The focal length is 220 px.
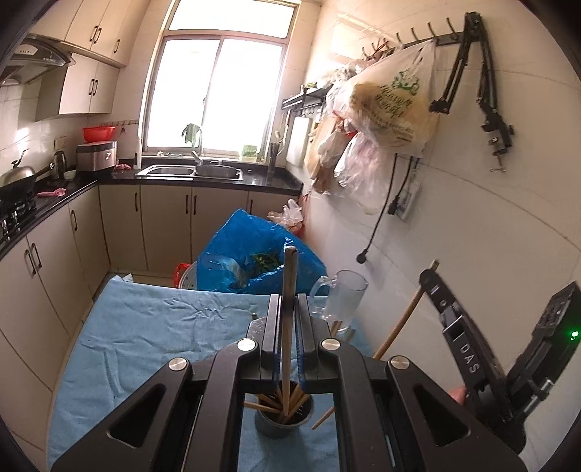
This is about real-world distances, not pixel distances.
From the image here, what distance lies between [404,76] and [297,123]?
1272mm

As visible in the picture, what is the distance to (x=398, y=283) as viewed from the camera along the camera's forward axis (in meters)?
0.583

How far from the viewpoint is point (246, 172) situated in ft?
5.507

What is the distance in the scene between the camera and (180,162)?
1637 mm

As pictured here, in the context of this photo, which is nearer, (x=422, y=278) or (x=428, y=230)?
(x=422, y=278)

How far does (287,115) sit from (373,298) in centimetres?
147.5

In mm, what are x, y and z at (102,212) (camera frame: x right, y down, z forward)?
(-1322, -218, 1171)

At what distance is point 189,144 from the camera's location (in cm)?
146.3

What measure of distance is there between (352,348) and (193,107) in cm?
209.7

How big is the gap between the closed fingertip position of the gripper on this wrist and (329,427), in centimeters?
35.6

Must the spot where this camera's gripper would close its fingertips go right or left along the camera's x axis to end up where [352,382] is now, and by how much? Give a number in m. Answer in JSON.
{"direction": "right", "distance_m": 0.021}

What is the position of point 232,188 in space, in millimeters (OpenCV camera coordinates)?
(-354, -346, 1358)

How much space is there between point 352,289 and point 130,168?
1747mm

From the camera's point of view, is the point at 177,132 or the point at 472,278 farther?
the point at 177,132

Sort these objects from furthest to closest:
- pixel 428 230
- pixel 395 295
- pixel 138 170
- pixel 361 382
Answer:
pixel 138 170
pixel 395 295
pixel 428 230
pixel 361 382

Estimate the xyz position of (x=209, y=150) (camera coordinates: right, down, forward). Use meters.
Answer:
(-0.698, -0.815, 1.765)

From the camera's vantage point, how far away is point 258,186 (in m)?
1.385

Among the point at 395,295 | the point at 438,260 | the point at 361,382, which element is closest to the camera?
the point at 361,382

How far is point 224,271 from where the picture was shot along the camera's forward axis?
76.1 cm

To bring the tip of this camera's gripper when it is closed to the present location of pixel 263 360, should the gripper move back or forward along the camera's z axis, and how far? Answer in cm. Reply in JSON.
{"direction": "back", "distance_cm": 5.4}

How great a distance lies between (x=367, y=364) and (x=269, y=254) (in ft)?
2.663

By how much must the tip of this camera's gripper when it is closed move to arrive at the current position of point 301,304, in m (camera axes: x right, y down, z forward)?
(0.007, -0.003, -0.020)

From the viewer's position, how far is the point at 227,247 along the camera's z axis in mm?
770

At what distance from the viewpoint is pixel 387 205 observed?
0.632 meters

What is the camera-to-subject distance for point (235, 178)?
1440mm

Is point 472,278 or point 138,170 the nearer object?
point 472,278

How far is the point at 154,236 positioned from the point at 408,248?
4.953ft
